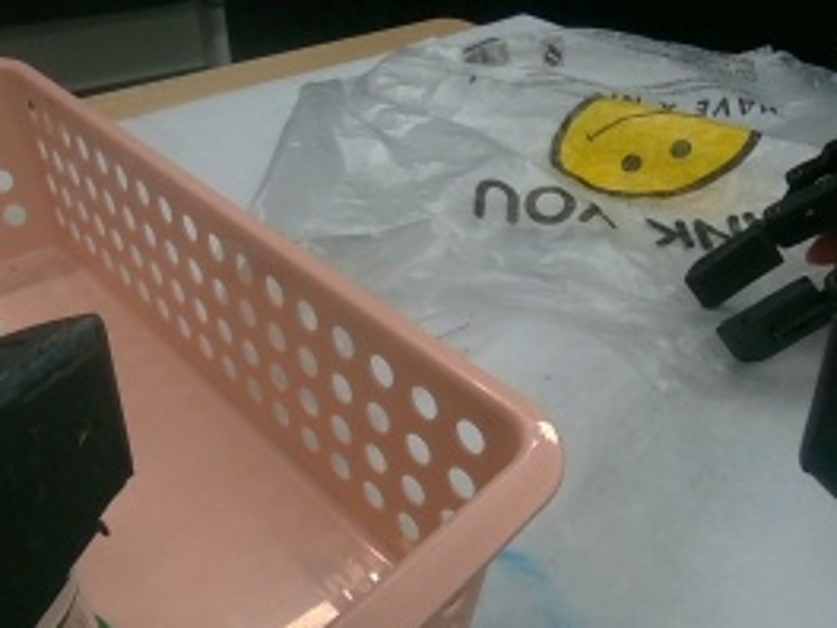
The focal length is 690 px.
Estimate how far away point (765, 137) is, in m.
0.450
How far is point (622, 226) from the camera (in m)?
0.372
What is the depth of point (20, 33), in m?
1.488
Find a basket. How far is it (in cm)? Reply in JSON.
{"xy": [350, 467], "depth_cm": 20.5}
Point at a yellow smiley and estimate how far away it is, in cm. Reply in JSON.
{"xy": [635, 150], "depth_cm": 42.9}
